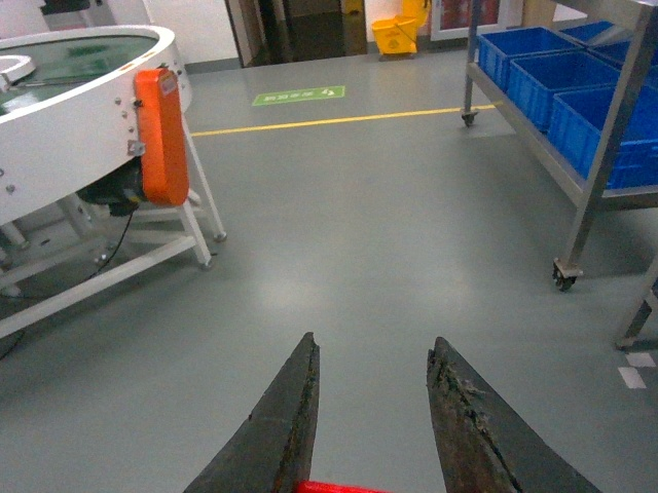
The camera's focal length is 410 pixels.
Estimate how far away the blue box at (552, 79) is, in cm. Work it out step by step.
Physical span: about 38.1 cm
Endpoints: (516, 104), (589, 55)
Span in pixels = sqrt((589 - 516)^2 + (104 - 55)^2) = 88 px
Depth = focal length * physical span / span in pixels = 410 * 38.1 / 88 = 177.5 cm
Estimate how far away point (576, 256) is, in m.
1.359
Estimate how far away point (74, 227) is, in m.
1.765
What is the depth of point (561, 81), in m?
1.872
